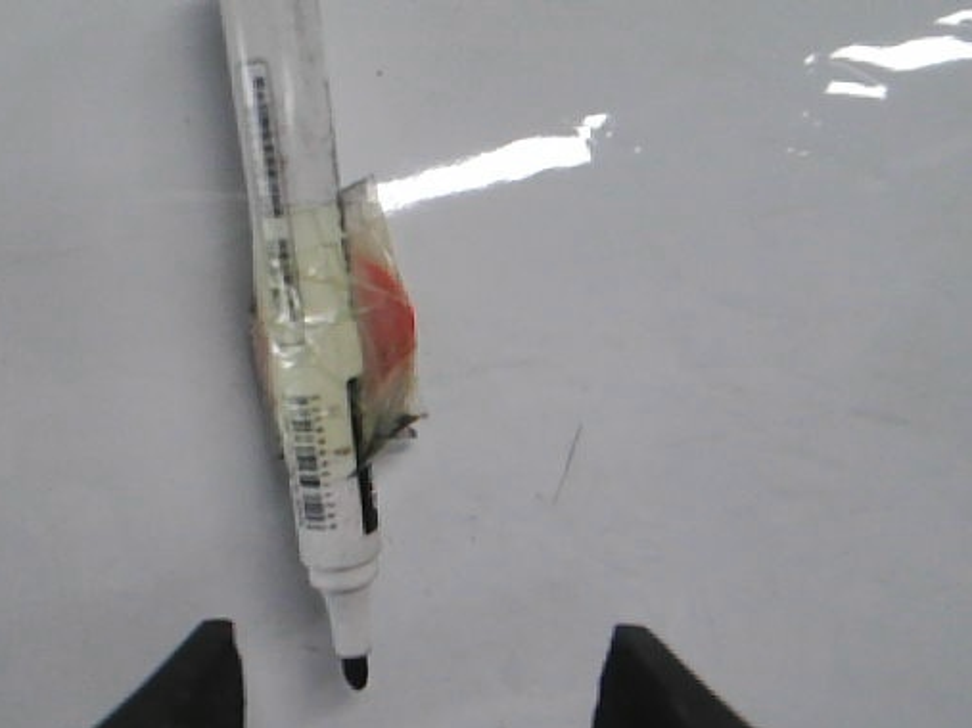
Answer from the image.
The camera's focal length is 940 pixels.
Question: What is the current distance between the fingertips and the marker, in millimetres? Digits only.
Answer: 69

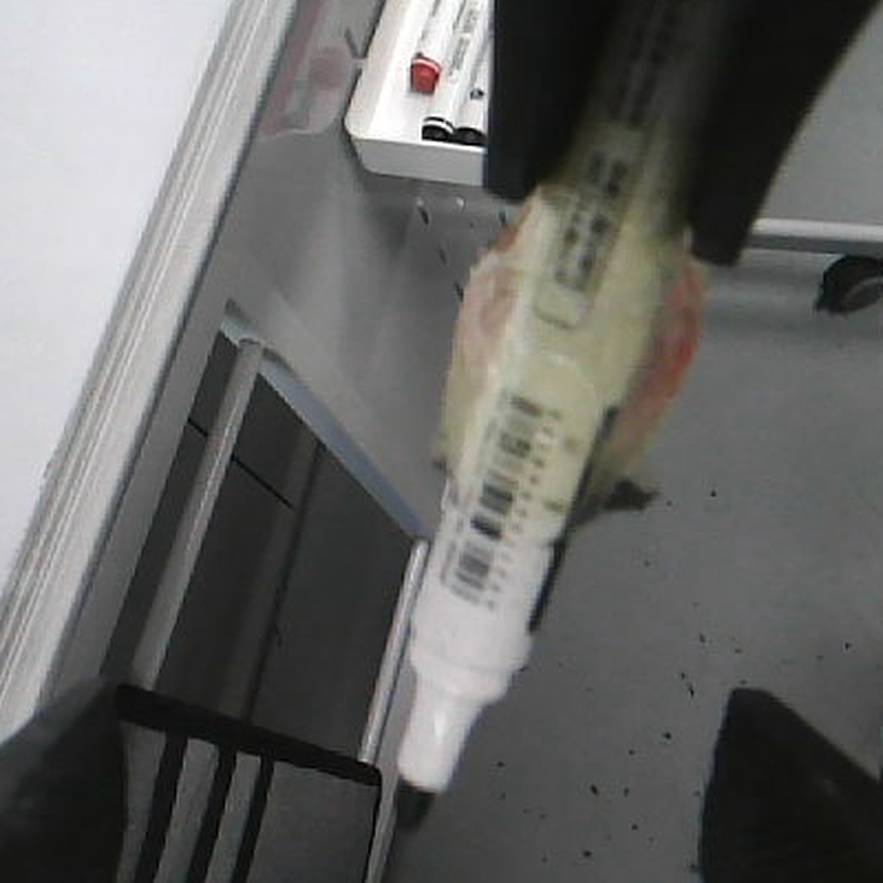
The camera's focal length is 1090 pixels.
Question: What is the current distance between the fingertips and the marker at <424, 71>, in millimetres? Digits only.
Answer: 426

